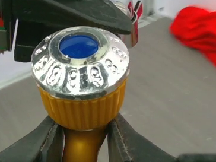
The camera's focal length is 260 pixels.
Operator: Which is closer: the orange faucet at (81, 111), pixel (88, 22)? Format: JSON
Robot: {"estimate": "orange faucet at (81, 111)"}
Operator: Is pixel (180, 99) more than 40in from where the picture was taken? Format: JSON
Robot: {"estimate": false}
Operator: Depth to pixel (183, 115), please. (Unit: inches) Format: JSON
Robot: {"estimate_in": 20.1}
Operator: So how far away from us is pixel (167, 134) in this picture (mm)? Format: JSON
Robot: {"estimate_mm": 476}
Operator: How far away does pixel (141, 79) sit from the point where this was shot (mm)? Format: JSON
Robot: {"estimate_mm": 601}
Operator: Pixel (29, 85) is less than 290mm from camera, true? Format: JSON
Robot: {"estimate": false}
